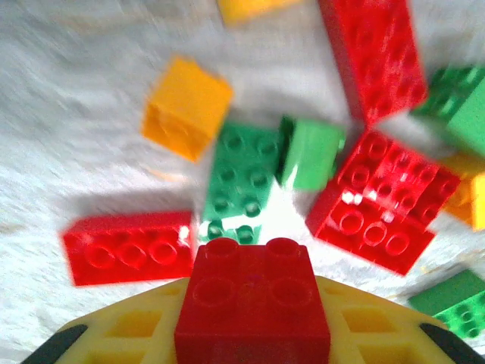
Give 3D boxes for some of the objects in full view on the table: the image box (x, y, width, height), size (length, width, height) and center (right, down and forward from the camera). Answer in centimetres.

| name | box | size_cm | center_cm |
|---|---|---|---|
| orange toy brick | [142, 56, 91, 106] | [4.1, 3.1, 3.1] | [-2.6, -3.2, 13.8] |
| green toy brick | [277, 116, 69, 74] | [3.2, 3.1, 3.1] | [3.3, -1.5, 14.9] |

